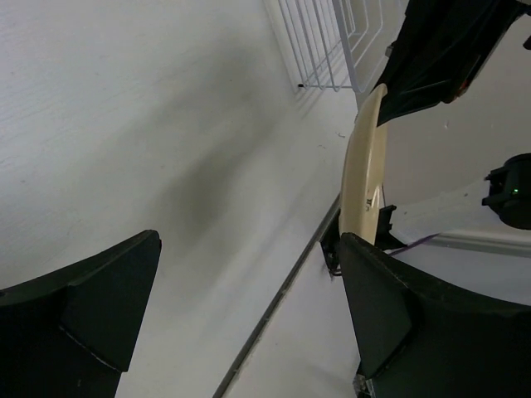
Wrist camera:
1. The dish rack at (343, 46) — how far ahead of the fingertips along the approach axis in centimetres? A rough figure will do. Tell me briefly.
Something like 39 centimetres.
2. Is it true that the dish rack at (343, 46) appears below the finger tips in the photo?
No.
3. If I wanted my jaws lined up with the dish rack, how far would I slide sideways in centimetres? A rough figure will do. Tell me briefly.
12 centimetres right or so.
